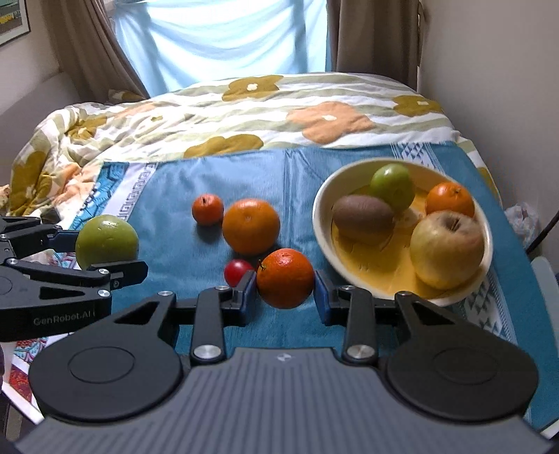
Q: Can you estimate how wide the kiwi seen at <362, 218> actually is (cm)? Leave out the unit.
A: 6.5
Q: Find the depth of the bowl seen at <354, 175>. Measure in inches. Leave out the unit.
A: 12.0
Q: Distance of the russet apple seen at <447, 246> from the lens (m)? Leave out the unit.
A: 0.179
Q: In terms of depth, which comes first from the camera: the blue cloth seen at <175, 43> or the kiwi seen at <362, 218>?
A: kiwi
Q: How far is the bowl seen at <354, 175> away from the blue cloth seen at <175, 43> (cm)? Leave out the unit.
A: 155.9
